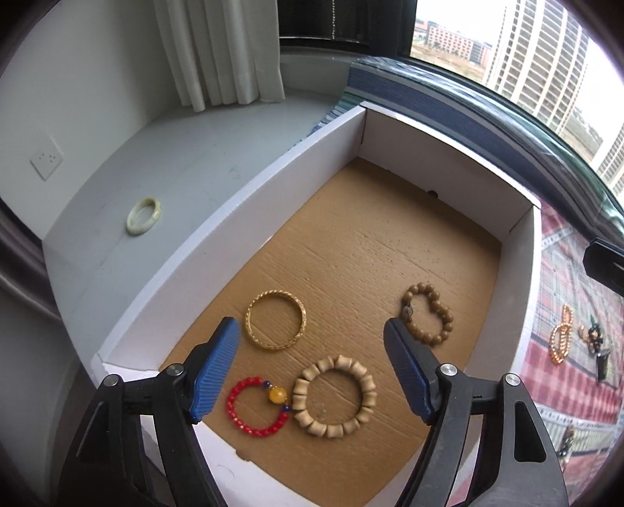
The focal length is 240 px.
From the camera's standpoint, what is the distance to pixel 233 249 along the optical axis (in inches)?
9.75

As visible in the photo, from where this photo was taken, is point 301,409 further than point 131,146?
No

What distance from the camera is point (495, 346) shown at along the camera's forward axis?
18.0cm

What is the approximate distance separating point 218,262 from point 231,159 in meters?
0.256

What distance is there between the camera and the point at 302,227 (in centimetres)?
30.9

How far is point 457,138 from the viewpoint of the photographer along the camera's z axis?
1.325 ft

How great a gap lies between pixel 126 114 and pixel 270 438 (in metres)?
0.830

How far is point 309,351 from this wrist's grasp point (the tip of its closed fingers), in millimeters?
123

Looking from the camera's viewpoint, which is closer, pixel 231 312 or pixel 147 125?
pixel 231 312

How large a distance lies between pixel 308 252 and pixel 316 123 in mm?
321

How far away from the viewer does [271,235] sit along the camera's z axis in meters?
0.302

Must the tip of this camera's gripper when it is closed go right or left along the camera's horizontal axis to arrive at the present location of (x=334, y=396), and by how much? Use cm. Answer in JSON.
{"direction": "right", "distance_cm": 2.5}

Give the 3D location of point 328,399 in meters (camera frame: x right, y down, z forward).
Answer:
(0.018, 0.142, 0.213)

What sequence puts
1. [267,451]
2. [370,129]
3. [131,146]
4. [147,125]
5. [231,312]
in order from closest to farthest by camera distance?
[267,451] < [231,312] < [370,129] < [131,146] < [147,125]

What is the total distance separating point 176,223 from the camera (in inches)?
13.22

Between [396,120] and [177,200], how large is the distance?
0.369m

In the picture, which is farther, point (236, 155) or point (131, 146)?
point (131, 146)

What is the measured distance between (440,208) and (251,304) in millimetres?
299

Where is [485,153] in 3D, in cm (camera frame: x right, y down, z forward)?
(38.3, -22.8, 38.5)

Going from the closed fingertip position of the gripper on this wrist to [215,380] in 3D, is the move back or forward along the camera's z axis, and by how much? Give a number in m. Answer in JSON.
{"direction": "back", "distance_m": 0.051}

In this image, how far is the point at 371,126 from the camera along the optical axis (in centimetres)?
31.8

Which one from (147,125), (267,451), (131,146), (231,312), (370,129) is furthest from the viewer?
(147,125)

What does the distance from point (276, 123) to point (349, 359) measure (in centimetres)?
46.7

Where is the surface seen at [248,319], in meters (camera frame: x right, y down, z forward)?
(-0.067, 0.067, 0.251)

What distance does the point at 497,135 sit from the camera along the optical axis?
333 mm

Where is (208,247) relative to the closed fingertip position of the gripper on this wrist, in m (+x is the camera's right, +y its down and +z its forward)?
(-0.093, -0.045, 0.077)

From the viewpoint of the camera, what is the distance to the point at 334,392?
0.216 meters
